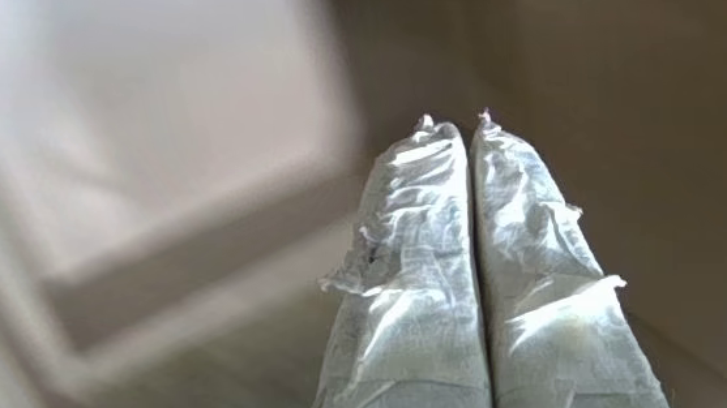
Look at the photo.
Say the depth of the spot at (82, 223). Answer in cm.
93 centimeters
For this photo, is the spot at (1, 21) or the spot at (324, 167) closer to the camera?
the spot at (1, 21)
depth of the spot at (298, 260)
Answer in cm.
90 centimeters
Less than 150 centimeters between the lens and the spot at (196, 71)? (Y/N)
Y
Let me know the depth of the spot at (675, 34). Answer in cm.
42 centimeters
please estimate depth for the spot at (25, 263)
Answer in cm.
93 centimeters
